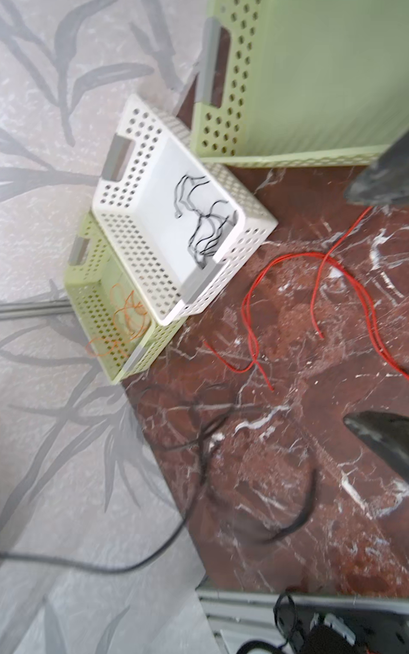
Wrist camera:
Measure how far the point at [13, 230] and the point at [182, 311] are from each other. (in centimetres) Around 39 centimeters.
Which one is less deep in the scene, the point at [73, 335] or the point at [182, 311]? The point at [182, 311].
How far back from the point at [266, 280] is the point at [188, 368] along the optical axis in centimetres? Around 14 centimeters.
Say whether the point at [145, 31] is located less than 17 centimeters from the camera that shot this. No.
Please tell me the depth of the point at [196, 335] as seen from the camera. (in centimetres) Around 52 centimeters.
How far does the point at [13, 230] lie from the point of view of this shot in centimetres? Around 56 centimeters.
